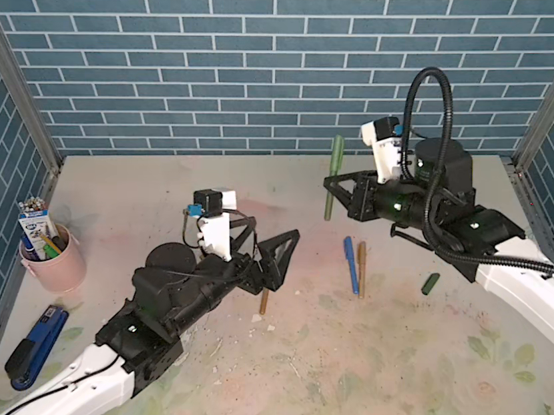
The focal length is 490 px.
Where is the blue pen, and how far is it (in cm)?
(348, 245), 106.8 cm
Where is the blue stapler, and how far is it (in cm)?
(25, 364), 86.5 cm
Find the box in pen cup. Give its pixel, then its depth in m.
(39, 231), 0.894 m
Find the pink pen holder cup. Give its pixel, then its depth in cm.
(64, 273), 95.1 cm
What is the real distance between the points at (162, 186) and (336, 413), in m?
0.65
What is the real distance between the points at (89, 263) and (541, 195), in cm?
107.9
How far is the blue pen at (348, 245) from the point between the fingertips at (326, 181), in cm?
33.1
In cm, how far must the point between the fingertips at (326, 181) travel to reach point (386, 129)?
13.4
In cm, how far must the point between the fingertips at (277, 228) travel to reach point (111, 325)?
26.5
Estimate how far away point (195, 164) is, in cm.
125.8
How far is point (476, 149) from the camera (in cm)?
126.3
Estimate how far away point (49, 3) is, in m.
0.95
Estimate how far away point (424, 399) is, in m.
0.87
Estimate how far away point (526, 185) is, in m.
1.26
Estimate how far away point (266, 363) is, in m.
0.91
